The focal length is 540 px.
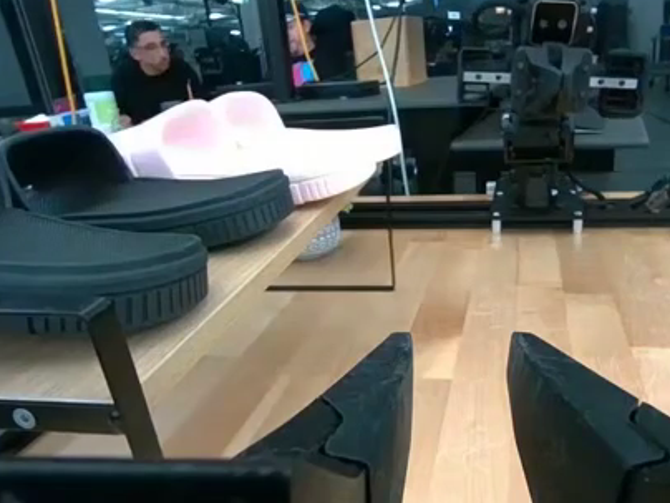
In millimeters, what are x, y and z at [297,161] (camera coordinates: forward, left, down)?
(353, 22, -57)

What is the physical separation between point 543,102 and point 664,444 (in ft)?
1.628

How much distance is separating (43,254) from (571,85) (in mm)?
454

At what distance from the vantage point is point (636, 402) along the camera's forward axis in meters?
0.067

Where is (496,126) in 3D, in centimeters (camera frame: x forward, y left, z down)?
(99.9, -31.0, -23.9)

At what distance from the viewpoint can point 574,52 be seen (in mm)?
497

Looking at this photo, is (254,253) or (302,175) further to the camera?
(302,175)

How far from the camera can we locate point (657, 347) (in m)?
0.397

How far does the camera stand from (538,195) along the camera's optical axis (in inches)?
26.92

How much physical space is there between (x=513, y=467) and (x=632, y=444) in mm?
286

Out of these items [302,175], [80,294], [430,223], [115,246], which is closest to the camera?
[80,294]

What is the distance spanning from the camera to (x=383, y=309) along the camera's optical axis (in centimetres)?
53.0

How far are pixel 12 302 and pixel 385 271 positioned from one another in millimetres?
457

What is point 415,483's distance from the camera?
31.1cm

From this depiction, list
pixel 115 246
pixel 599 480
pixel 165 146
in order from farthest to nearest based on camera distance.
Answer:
pixel 165 146 > pixel 115 246 > pixel 599 480

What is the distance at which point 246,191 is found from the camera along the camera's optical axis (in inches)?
11.75

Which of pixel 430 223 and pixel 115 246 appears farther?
pixel 430 223

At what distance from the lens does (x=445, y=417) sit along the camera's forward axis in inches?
14.28

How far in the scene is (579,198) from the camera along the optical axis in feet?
2.237

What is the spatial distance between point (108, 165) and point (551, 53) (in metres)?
0.411

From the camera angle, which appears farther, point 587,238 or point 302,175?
point 587,238

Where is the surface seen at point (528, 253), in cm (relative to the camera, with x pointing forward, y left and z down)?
(61.5, -23.0, 0.2)

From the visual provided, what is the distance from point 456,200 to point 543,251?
0.779 ft
